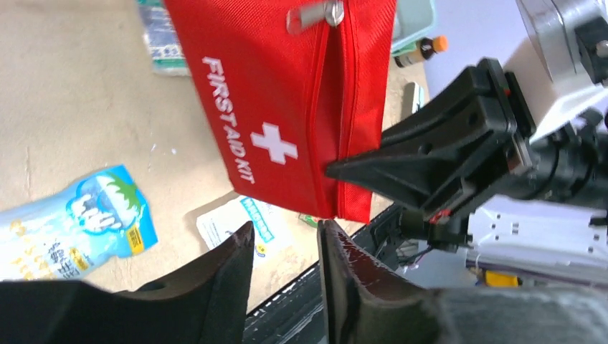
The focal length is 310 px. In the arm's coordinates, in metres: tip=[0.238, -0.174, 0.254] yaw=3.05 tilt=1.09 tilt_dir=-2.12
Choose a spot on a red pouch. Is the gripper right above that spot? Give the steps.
Red pouch: pixel (292, 86)
Where the gripper would land: (153, 212)
Error right in the image ~ 0.018 m
Error up in the image ~ 0.081 m
Image right, in the arm's axes = (cos(yaw), sin(yaw)) = (cos(3.05), sin(3.05)) = (-0.996, 0.091)
Image up, in the arm's axes = (-sin(yaw), cos(yaw)) = (-0.091, -0.996)
Move = error right * image right + error up * image up = 0.018 * (-0.996, 0.091) + 0.081 * (-0.091, -0.996) = (-0.025, -0.079) m
New position = tip + move = (0.238, -0.174) + (-0.025, -0.079) = (0.213, -0.253) m
Distance to move = sqrt((-0.025)**2 + (-0.079)**2) = 0.083 m
Lined up (within 0.02 m)? 0.083 >= 0.02, so no
